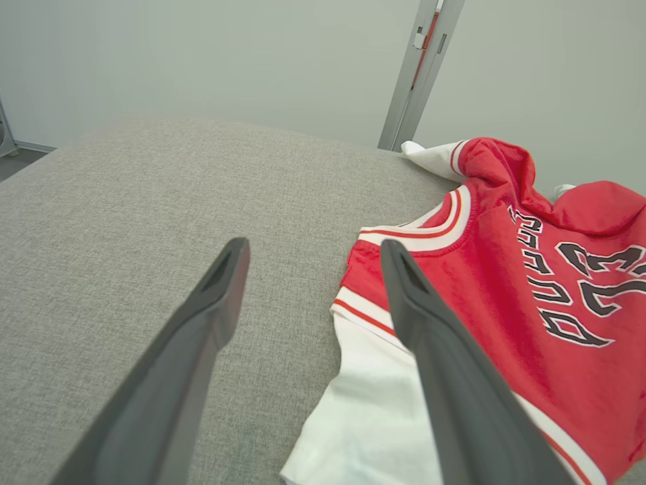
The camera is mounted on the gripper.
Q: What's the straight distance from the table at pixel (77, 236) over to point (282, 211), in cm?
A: around 15.6 cm
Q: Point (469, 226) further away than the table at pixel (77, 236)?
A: yep
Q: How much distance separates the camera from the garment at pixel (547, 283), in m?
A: around 0.268 m
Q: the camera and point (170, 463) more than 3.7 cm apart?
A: yep
